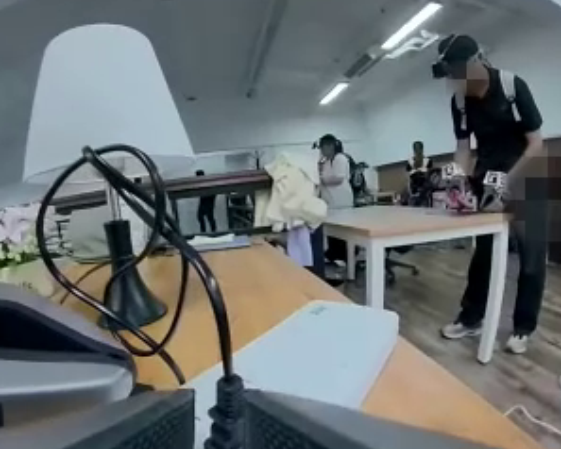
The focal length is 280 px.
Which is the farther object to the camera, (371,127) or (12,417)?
(371,127)

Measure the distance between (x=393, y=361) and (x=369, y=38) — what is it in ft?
16.383

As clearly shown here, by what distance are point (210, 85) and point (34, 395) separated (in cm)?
549.8

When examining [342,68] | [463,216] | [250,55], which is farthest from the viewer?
[342,68]

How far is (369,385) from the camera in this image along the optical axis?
0.584 ft

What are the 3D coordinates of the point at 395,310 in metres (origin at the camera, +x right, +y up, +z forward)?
(0.866, -0.615, 2.054)

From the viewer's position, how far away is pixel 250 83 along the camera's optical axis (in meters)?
4.881

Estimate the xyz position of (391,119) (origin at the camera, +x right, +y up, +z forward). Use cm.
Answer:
(213.4, 196.8, 531.4)

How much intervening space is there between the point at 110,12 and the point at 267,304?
362.3cm

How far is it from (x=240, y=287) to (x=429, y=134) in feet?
16.464

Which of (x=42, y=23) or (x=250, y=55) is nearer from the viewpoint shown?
(x=42, y=23)

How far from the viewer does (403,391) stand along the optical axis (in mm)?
180

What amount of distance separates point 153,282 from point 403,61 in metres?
5.394

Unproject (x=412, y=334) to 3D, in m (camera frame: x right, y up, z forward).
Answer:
(0.835, -0.657, 1.670)

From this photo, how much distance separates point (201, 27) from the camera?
317.1 centimetres

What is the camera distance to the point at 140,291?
32.8 cm

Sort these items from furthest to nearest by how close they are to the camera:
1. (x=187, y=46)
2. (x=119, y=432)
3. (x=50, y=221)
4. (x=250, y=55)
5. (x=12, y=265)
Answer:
(x=250, y=55)
(x=187, y=46)
(x=50, y=221)
(x=12, y=265)
(x=119, y=432)

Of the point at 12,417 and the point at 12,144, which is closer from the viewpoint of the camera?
the point at 12,417

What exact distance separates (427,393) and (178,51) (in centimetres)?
450.2

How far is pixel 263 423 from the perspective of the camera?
0.273ft

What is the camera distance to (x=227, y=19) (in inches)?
124.21

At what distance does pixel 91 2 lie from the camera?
7.035 ft

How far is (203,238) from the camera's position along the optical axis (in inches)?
35.00
